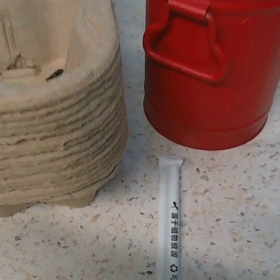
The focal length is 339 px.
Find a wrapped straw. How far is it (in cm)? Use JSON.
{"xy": [168, 250], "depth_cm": 18.0}
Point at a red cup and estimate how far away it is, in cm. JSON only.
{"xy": [226, 42], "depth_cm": 16.0}
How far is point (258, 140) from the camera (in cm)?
23.0
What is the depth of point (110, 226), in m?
0.189
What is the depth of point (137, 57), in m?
0.291
